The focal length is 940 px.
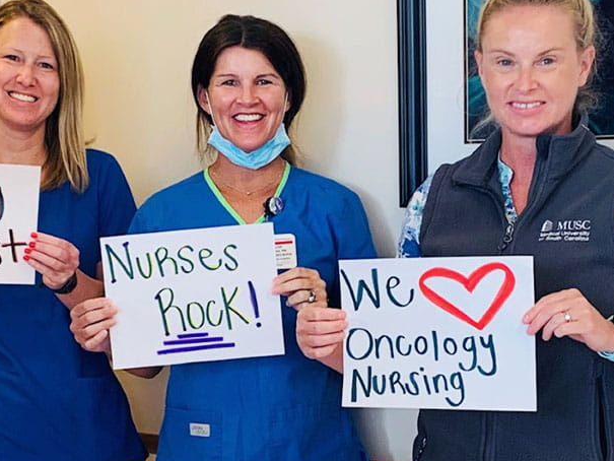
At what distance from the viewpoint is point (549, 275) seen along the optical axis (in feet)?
4.42

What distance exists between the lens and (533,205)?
4.44ft

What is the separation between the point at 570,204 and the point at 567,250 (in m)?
0.07

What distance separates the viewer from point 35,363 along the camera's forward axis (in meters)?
1.70

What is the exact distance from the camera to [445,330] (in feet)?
4.54

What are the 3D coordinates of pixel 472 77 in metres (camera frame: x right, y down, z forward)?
(0.29, -0.27, 1.66)

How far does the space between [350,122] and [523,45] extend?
0.50 m

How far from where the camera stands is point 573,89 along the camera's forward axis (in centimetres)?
140

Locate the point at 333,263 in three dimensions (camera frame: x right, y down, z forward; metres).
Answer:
(0.05, 0.06, 1.62)

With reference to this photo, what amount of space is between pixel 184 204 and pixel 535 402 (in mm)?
699

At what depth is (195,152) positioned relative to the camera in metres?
1.97

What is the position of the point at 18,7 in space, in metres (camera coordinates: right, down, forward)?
(-0.52, -0.41, 1.70)

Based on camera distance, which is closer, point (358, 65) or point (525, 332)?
point (525, 332)

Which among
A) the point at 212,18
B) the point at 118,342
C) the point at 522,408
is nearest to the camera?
the point at 522,408

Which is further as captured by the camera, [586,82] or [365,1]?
[365,1]

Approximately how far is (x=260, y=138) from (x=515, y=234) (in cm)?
50

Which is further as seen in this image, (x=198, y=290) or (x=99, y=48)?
(x=99, y=48)

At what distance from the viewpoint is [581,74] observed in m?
1.42

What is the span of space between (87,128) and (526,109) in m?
1.10

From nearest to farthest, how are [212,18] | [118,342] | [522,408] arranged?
[522,408] → [118,342] → [212,18]

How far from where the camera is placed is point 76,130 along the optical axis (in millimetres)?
1731

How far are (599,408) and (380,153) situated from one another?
2.16 ft

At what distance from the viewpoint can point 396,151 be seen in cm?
176
